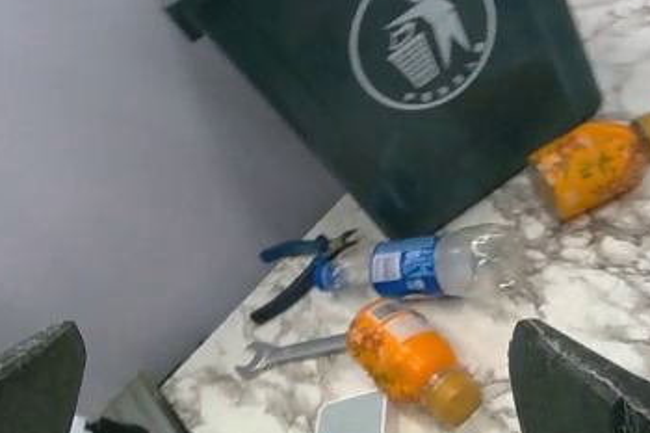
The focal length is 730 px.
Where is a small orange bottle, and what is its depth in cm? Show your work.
Position in the image: (396, 344)
Opposite edges: (360, 311), (467, 418)
Span in pixels = √((467 − 360)² + (418 − 311)²) = 151 px
Actual span ≈ 12.3 cm
Depth = focal length × actual span ÷ span in pixels = 730 × 12.3 ÷ 151 = 59.5 cm
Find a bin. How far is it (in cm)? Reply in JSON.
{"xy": [396, 19], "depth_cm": 60.5}
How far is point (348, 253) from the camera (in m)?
0.750
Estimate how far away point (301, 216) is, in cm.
92.4
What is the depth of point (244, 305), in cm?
86.8
